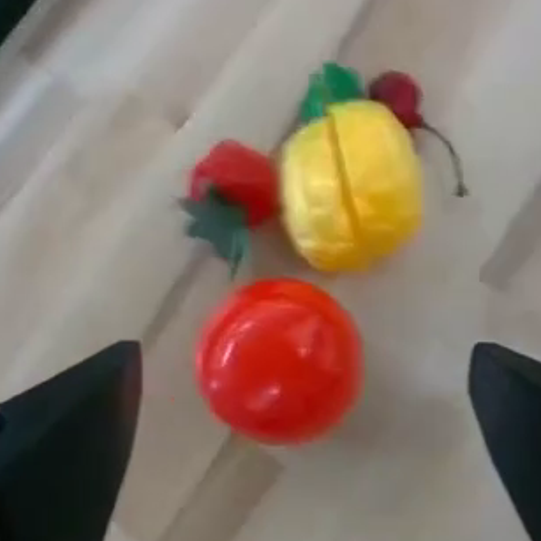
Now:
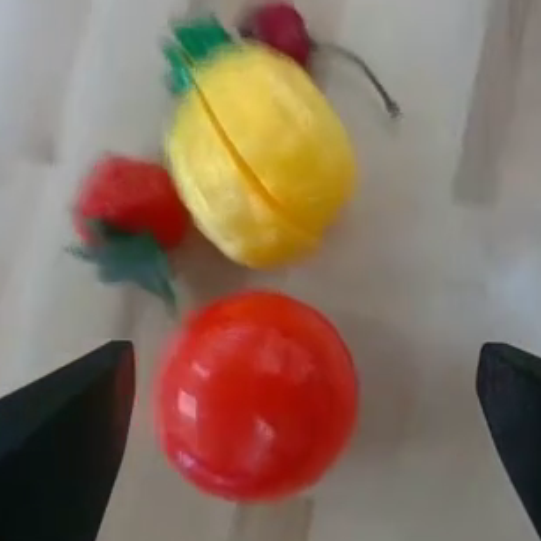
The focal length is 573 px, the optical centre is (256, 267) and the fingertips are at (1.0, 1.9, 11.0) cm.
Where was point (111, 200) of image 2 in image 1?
[226, 172]
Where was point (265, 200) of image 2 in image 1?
[348, 216]
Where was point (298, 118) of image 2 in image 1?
[396, 168]
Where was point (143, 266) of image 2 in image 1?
[227, 232]
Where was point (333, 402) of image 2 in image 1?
[335, 386]
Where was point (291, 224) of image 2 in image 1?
[357, 244]
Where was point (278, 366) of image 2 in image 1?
[306, 343]
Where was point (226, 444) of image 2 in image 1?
[243, 387]
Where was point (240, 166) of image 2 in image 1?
[341, 184]
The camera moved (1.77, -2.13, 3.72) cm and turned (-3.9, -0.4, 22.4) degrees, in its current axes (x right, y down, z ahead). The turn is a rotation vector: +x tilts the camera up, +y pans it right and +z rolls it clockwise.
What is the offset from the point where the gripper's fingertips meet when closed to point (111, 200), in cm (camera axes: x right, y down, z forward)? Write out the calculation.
Match in image 1: (226, 172)
Lens distortion: small
With the camera's turn undone = (226, 172) rotated by (3.9, 0.4, -22.4) degrees = (188, 151)
Shift in x = 188 − 111 = 77 px
Pixels from centre = 188 − 256 = -68 px
Depth = (focal length × move right − pixels from centre × move ahead) ÷ shift = (573 × 1.77 − (-68) × 3.72) ÷ 77 = (1014.21 − (-252.96)) ÷ 77 = 1267.17 ÷ 77 = 16.5 cm
Right of the camera = (x − centre x) × depth ÷ focal length = (111 − 256) × 16.5 ÷ 573 = -4.2 cm
Down from the camera = (y − centre y) × depth ÷ focal length = (200 − 267) × 16.5 ÷ 573 = -1.9 cm
From the fingertips = (right, down, depth) − fingertips = (-4.2, -1.9, 16.5) − (1.0, 1.9, 11.0) = (-5.2, -3.8, 5.5) cm
Between the fingers? no
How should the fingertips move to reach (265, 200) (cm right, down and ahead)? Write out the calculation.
Match in image 1: (348, 216)
Lens distortion: small
With the camera's turn undone = (348, 216) rotated by (3.9, 0.4, -22.4) degrees = (319, 145)
Shift in y = 145 − 200 = -55 px
Pixels from centre = 145 − 267 = -122 px
Depth = (focal length × move down − pixels from centre × move ahead) ÷ shift = (573 × (-2.13) − (-122) × 3.72) ÷ (-55) = (-1220.49 − (-453.84)) ÷ (-55) = -766.65 ÷ (-55) = 13.9 cm
Right of the camera = (x − centre x) × depth ÷ focal length = (265 − 256) × 13.9 ÷ 573 = 0.2 cm
Down from the camera = (y − centre y) × depth ÷ focal length = (200 − 267) × 13.9 ÷ 573 = -1.6 cm
From the fingertips = (right, down, depth) − fingertips = (0.2, -1.6, 13.9) − (1.0, 1.9, 11.0) = (-0.8, -3.5, 2.9) cm
Between the fingers? no
